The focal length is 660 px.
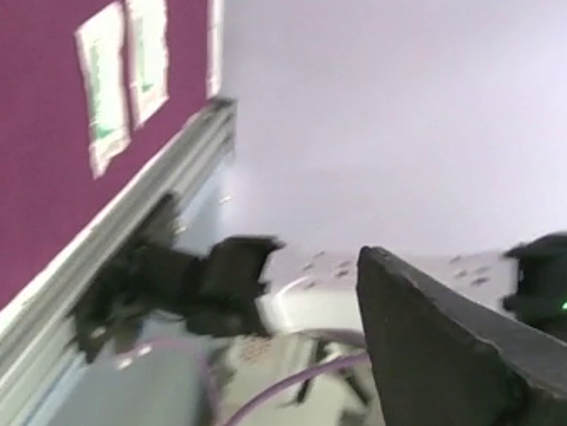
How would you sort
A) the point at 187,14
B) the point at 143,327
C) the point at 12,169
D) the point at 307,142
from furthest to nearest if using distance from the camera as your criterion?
the point at 307,142
the point at 143,327
the point at 187,14
the point at 12,169

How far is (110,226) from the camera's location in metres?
0.579

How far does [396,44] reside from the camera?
2.448ft

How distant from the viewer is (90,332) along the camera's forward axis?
0.567 metres

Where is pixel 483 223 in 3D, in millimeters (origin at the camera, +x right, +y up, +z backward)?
(243, -10, -842)

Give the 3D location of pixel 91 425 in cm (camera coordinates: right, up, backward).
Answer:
(-18.6, -20.4, -63.8)

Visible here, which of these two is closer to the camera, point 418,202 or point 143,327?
point 143,327

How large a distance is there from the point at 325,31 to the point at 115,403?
0.471m

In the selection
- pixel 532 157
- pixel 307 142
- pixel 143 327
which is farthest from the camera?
pixel 307 142

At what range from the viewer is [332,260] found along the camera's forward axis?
574mm

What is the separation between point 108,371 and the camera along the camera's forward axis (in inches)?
25.45

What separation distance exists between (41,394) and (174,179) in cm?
27.2

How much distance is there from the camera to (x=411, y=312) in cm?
11.8

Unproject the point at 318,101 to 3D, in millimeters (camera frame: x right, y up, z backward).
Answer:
(42, 138, -811)

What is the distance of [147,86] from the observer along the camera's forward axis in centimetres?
57.4

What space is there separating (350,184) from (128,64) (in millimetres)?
406

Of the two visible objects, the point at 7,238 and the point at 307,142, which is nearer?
the point at 7,238

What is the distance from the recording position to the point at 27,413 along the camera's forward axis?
507 mm

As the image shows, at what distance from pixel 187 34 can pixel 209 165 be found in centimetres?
21.2

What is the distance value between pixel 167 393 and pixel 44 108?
1.758 feet

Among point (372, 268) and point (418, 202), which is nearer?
point (372, 268)

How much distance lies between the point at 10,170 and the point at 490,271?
34.7 cm

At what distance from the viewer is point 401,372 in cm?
12.4
